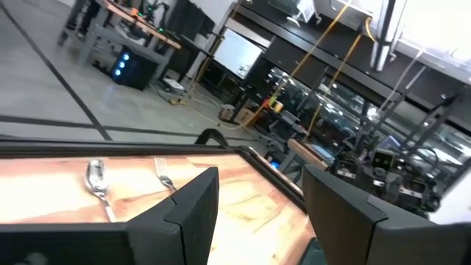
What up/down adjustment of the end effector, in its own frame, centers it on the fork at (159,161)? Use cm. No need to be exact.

down: 16 cm

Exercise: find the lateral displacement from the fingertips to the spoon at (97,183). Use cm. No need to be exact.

left: 21 cm

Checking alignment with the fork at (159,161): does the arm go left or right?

left

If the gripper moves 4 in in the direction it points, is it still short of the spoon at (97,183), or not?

yes

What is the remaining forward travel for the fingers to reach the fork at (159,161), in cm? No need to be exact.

35 cm

